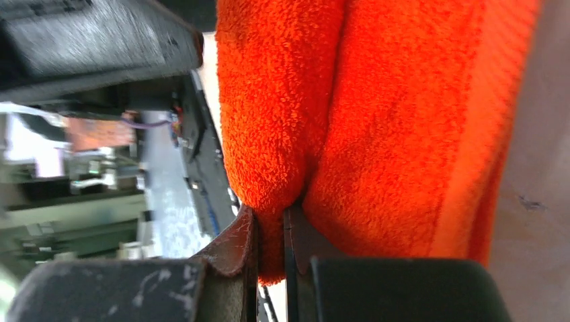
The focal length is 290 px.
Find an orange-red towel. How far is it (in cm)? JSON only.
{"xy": [369, 84], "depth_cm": 9.9}
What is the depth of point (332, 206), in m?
0.11
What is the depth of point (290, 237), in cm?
9.2
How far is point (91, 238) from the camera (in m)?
3.56
